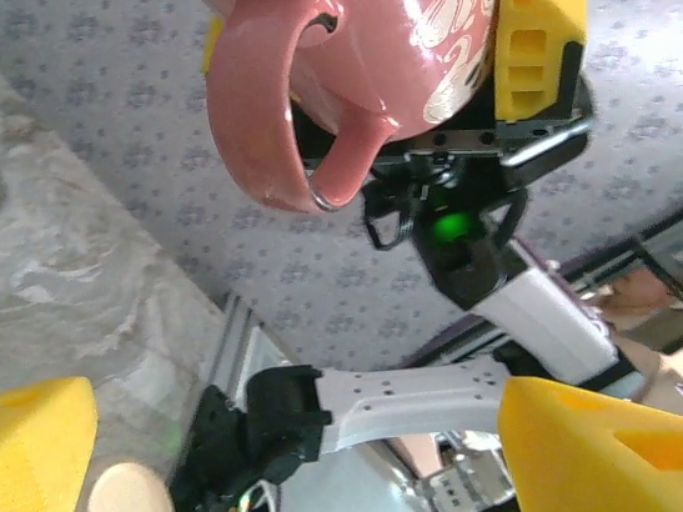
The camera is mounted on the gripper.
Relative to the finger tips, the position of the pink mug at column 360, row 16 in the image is higher.
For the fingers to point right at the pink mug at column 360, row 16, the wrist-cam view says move up.
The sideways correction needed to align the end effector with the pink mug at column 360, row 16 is 14 millimetres to the right.
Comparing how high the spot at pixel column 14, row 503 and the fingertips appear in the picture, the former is lower.
